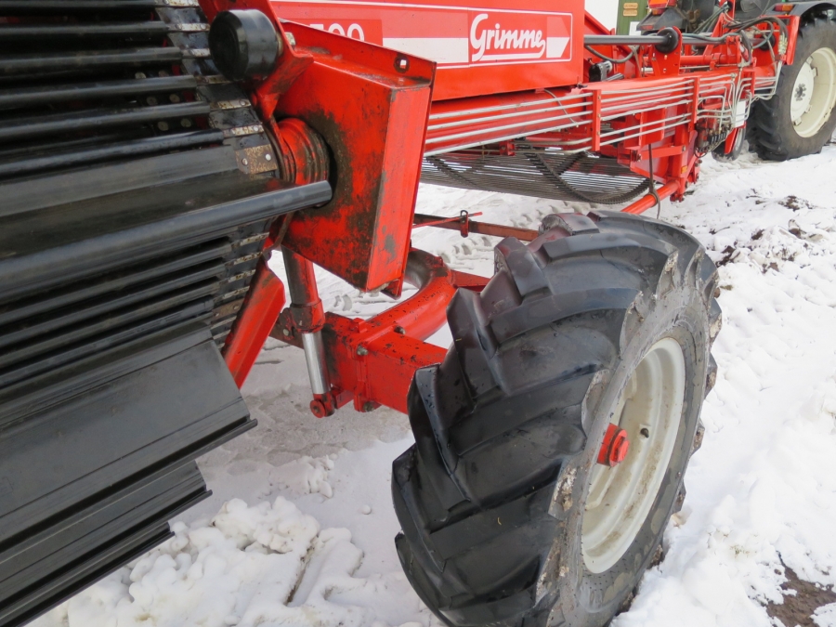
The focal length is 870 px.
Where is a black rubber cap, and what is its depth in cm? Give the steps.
Position in the image: (243, 44)
Edge pixels: (215, 18), (272, 70)
Apparent size = √((272 − 215)² + (70 − 18)²) = 77 px
Physical size ≈ 12.8 cm
Depth = focal length × physical size ÷ apparent size = 870 × 12.8 ÷ 77 = 144.6 cm
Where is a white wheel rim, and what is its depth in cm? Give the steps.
Position in the image: (642, 458)
Edge pixels: (595, 571), (673, 339)
Apparent size = √((673 − 595)² + (571 − 339)²) = 245 px
Physical size ≈ 58.5 cm
Depth = focal length × physical size ÷ apparent size = 870 × 58.5 ÷ 245 = 207.7 cm
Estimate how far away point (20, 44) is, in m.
1.347
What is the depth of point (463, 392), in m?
1.677
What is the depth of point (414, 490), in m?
1.706
